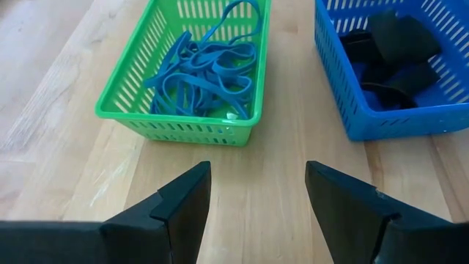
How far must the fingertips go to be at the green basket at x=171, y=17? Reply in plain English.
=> About 8.1 in straight-line.
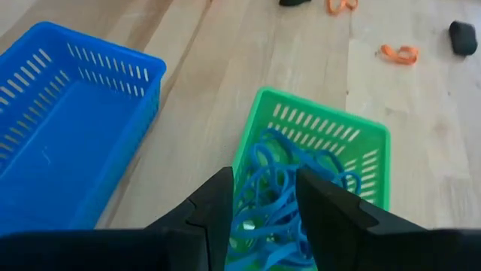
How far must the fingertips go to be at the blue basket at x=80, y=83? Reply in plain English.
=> About 8.8 in straight-line.
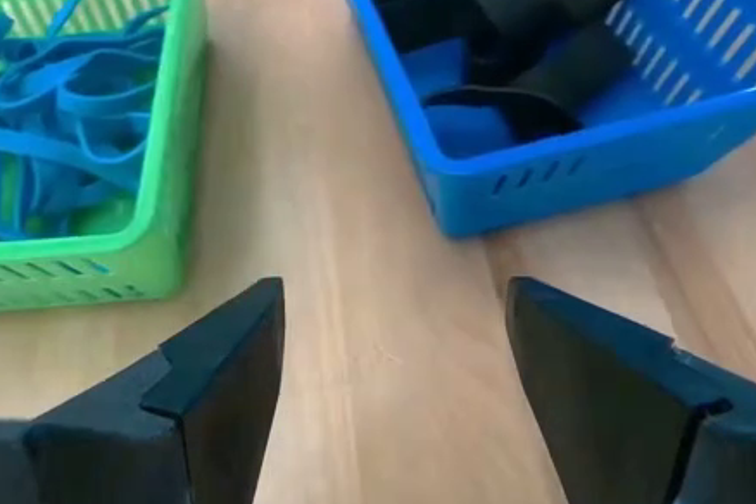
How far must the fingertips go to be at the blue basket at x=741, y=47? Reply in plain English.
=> About 5.3 in straight-line.
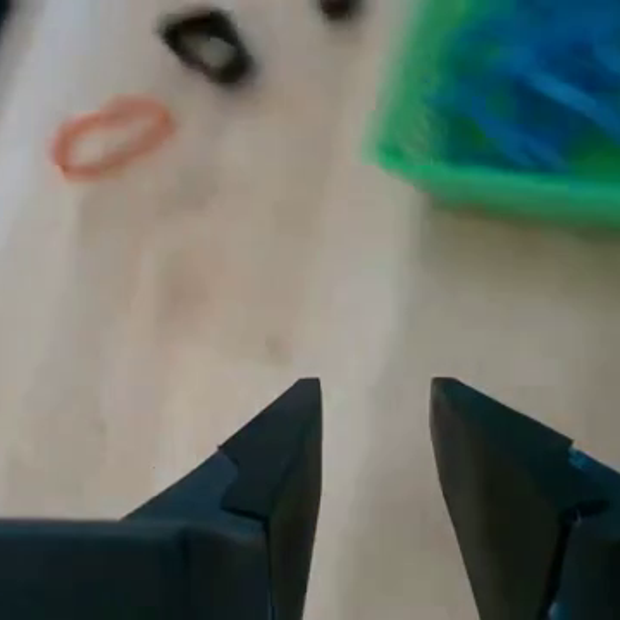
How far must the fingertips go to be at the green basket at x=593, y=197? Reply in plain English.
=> About 4.5 in straight-line.
